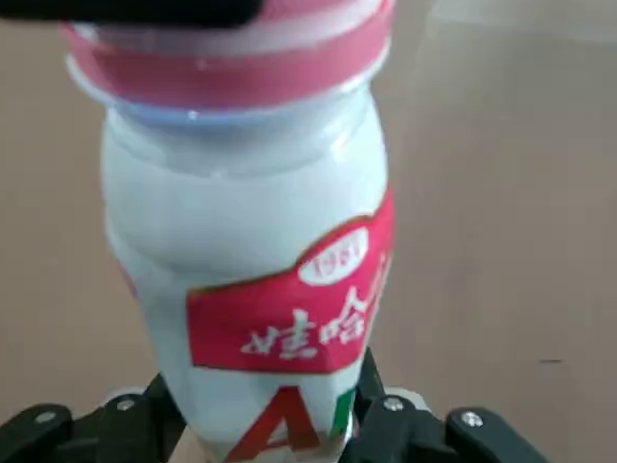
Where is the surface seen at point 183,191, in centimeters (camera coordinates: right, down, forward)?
(-1.6, -0.5, 5.3)

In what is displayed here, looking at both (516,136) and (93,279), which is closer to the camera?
(93,279)

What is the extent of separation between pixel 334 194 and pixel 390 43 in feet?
1.351

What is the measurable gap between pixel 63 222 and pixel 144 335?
0.353ft

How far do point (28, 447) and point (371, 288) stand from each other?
83mm

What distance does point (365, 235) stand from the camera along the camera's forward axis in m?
0.063

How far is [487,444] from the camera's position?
91 millimetres

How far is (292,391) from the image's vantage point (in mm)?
80

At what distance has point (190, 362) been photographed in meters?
0.075

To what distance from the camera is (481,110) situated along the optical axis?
343 millimetres

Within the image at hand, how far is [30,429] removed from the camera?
0.305 ft

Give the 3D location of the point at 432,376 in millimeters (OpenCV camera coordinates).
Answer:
(61, 71, 204)

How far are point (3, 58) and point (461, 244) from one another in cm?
46.2

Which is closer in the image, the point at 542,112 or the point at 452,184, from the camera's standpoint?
the point at 452,184

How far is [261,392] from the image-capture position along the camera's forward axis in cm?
7.9

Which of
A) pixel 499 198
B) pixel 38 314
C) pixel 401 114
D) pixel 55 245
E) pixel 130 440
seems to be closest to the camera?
pixel 130 440

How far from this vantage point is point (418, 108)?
345 millimetres

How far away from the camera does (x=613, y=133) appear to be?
324 mm

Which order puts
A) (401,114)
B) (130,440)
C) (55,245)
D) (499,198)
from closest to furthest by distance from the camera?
(130,440)
(55,245)
(499,198)
(401,114)

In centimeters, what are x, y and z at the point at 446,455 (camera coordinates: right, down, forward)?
(3.2, 5.2, 9.6)

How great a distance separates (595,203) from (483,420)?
0.794 ft

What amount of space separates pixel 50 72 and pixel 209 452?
1.333 ft

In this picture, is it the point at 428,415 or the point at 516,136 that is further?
the point at 516,136
